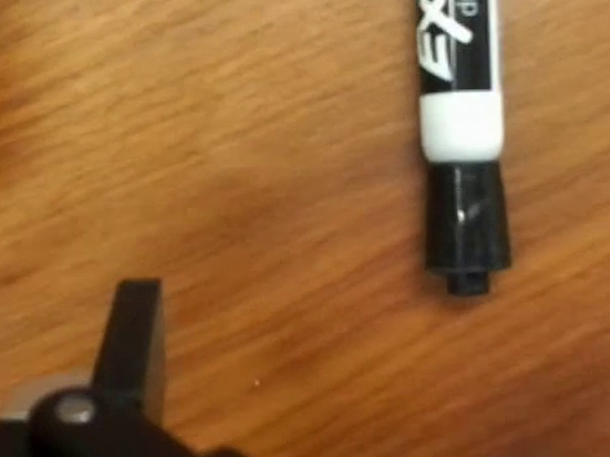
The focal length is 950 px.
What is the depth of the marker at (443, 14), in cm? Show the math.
True size: about 1.7 cm
Edges: (415, 15), (497, 13)
Apparent size = sqrt((497 - 415)^2 + (15 - 13)^2) = 82 px
Distance from the camera = focal length * true size / apparent size = 950 * 1.7 / 82 = 19.7 cm
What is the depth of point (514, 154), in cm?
21.5
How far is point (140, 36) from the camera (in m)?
0.22
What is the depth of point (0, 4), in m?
0.22
